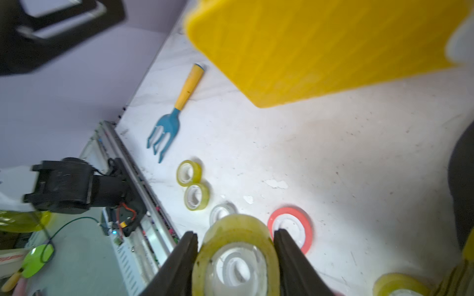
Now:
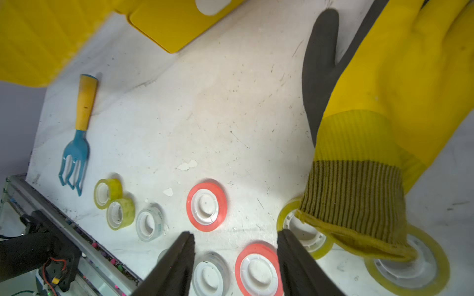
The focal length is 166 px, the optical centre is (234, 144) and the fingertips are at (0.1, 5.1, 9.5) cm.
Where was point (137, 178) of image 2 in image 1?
[219, 172]
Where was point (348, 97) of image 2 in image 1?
out of view
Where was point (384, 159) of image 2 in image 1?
out of view
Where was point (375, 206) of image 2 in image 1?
out of view
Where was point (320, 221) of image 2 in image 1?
out of view
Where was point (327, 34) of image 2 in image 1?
out of view
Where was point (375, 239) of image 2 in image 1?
out of view
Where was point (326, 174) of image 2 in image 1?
out of view
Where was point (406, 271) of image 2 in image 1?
out of view
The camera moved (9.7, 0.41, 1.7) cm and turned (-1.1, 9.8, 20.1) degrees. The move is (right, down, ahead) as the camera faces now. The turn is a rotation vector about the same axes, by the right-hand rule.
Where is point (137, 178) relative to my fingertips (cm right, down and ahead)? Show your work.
In image 1: (219, 172)
Lens distortion: small
With the camera's turn undone = (219, 172) rotated by (1.1, -9.8, -20.1) degrees = (201, 178)
Disparity in x = 201 − 137 = 64 px
Pixels from centre = 201 − 234 = -33 px
Depth = (focal length × move right − pixels from centre × move ahead) ÷ disparity = (166 × 9.7 − (-33) × 1.7) ÷ 64 = (1610.2 − (-56.1)) ÷ 64 = 1666.3 ÷ 64 = 26.0 cm
Right of the camera ≈ -15.0 cm
Down from the camera ≈ 5.0 cm
Offset = (right, down, depth) − fingertips = (-15.0, 5.0, 26.0) − (0.1, 5.1, 9.5) = (-15.1, -0.1, 16.5) cm
Is that point where the fingertips would close? no
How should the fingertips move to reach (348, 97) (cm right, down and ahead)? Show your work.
In image 1: out of view, so can't triangulate
Estimated depth ≈ 12.4 cm
Right of the camera ≈ 8.6 cm
Down from the camera ≈ -3.3 cm
Offset = (right, down, depth) − fingertips = (8.6, -3.3, 12.4) − (0.1, 5.1, 9.5) = (8.5, -8.4, 2.9) cm
Is that point where the fingertips would close? no
